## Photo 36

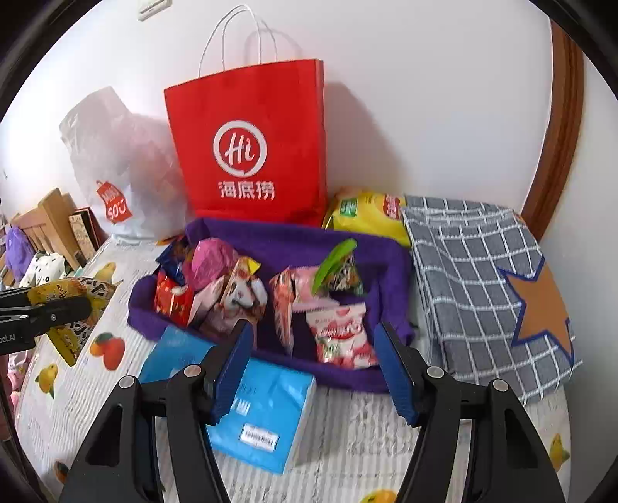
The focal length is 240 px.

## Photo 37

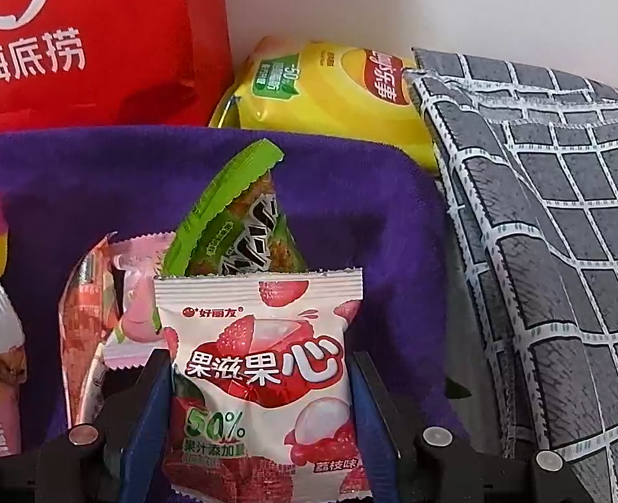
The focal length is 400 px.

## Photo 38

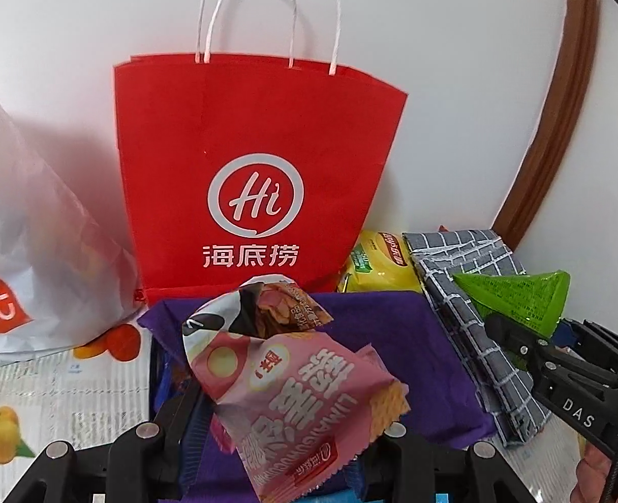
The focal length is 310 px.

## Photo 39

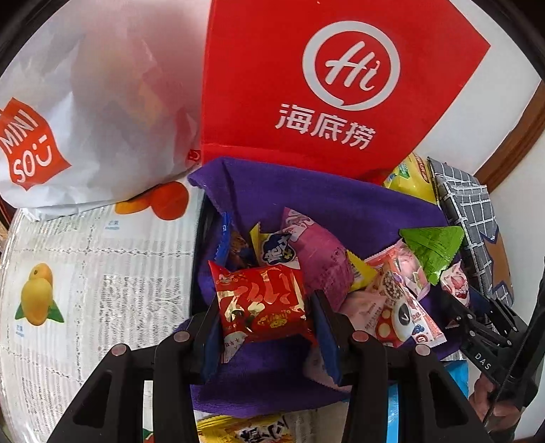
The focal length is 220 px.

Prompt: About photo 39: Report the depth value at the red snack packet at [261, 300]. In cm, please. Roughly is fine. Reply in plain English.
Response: I'd estimate 9 cm.

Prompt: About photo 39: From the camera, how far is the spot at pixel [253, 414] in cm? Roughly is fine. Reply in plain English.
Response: About 9 cm from the camera.

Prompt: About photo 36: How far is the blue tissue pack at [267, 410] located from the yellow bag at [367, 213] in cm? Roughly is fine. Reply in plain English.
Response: ~31 cm

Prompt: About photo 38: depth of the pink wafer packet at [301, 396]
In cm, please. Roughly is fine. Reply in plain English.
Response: Around 7 cm.

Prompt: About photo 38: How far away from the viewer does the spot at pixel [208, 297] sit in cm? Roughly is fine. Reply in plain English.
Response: Its depth is about 32 cm.

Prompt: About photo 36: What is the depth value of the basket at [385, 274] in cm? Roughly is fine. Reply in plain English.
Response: 30 cm, roughly.

